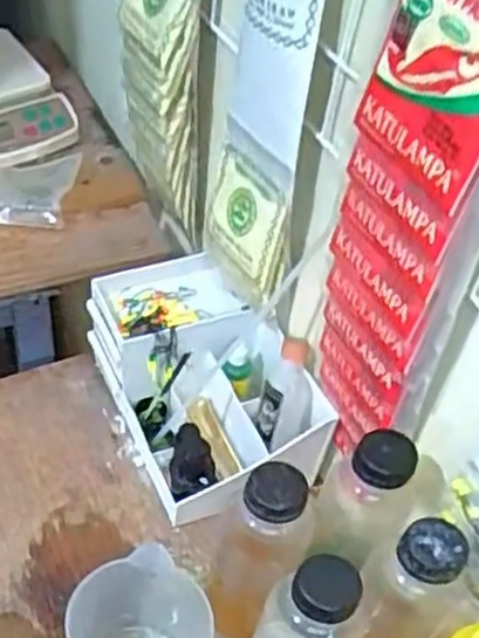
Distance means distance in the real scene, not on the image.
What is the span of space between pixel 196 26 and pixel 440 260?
0.316 meters

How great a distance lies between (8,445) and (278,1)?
1.449 feet

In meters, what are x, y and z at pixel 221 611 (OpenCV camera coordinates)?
(-0.012, 0.229, 0.620)

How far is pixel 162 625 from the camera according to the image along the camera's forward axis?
62.4 centimetres

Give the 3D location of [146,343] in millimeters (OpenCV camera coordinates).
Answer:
(-83, 23, 732)

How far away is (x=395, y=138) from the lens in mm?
494

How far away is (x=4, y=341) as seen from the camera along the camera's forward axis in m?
1.380

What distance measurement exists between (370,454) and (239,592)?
15.0cm

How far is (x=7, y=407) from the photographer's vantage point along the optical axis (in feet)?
2.623

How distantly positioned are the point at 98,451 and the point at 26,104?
394 mm

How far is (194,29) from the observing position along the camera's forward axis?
2.290 feet

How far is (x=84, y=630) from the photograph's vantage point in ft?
1.924

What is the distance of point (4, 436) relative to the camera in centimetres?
77.1

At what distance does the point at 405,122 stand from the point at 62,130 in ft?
1.699

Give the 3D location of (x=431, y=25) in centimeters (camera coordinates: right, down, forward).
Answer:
(9.1, -14.1, 46.1)

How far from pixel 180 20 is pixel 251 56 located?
0.262 ft

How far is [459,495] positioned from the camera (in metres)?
0.541

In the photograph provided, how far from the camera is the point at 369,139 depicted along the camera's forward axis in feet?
1.697
